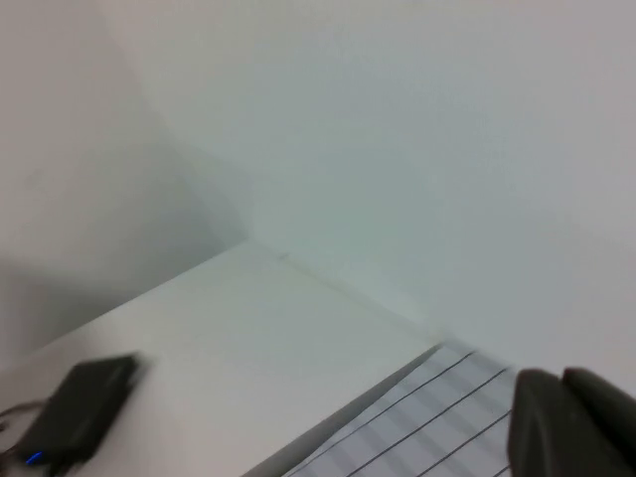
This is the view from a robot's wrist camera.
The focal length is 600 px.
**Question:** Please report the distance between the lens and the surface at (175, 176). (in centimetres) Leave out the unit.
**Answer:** 106.5

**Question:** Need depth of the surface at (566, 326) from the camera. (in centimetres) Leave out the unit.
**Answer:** 50.3

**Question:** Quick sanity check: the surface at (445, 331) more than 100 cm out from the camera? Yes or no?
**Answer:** No

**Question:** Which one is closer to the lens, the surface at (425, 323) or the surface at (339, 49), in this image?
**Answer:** surface at (339, 49)

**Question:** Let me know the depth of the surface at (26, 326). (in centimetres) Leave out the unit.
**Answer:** 102.3

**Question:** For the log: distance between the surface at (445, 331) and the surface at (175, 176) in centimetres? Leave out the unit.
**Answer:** 59.7

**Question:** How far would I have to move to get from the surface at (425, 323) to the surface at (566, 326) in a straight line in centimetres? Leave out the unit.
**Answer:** 20.9

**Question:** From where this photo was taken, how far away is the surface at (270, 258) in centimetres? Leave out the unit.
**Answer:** 101.1

